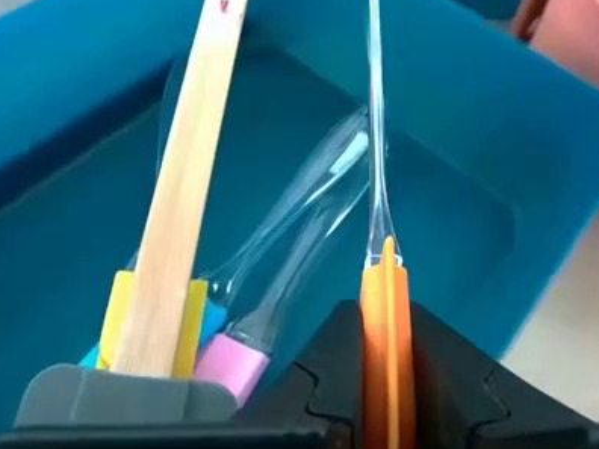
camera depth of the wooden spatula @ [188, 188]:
16.7 cm
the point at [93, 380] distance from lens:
14.5 cm
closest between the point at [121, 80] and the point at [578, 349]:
the point at [578, 349]
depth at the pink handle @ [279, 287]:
19.0 cm
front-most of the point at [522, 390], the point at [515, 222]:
the point at [522, 390]
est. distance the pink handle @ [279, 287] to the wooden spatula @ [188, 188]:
5.2 cm
